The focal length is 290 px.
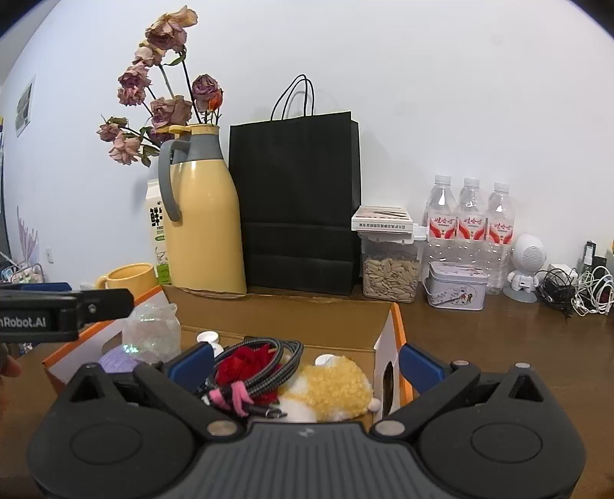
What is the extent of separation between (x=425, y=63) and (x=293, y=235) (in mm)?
464

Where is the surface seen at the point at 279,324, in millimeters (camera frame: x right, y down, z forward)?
(-36, 60, 360)

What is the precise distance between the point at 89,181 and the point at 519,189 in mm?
1356

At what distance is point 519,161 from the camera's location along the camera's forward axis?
0.439 metres

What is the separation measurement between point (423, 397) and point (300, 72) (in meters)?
0.661

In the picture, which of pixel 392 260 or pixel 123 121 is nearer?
pixel 392 260

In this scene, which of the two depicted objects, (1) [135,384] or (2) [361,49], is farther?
(2) [361,49]

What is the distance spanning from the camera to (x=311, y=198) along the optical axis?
494mm

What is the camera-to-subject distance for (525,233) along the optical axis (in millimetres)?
482

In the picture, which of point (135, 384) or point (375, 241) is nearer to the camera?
point (135, 384)

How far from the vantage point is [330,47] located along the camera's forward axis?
1.556 feet

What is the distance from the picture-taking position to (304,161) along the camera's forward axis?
48.0cm

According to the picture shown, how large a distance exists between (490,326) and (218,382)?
40.8cm

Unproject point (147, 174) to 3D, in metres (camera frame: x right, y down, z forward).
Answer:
(-0.481, -0.309, 0.723)

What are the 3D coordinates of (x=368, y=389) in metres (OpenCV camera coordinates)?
(0.053, 0.097, 0.232)

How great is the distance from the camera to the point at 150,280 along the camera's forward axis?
1.459ft

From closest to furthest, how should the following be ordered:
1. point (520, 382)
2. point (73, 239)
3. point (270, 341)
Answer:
point (520, 382) → point (270, 341) → point (73, 239)

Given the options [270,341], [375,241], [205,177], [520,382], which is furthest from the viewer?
[375,241]

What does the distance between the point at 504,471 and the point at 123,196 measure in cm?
104.0

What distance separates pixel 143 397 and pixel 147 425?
29 mm

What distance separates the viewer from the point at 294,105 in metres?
0.547

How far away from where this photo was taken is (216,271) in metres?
0.456

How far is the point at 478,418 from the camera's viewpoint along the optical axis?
2.08 inches
